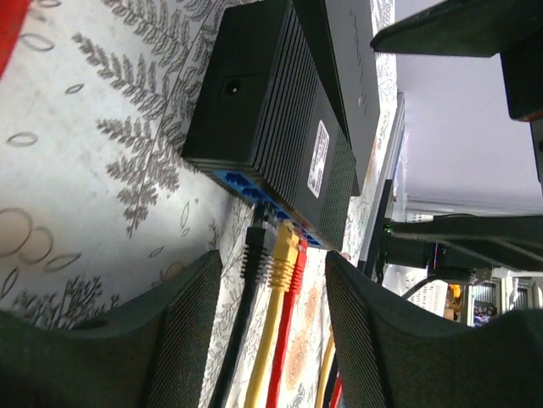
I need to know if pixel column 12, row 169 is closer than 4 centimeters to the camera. no
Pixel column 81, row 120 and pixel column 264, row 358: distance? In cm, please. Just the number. 13.0
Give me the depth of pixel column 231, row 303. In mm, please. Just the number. 169
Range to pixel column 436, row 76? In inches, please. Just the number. 25.3
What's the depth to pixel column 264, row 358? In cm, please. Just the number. 17.0
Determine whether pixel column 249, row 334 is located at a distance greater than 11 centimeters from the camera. yes
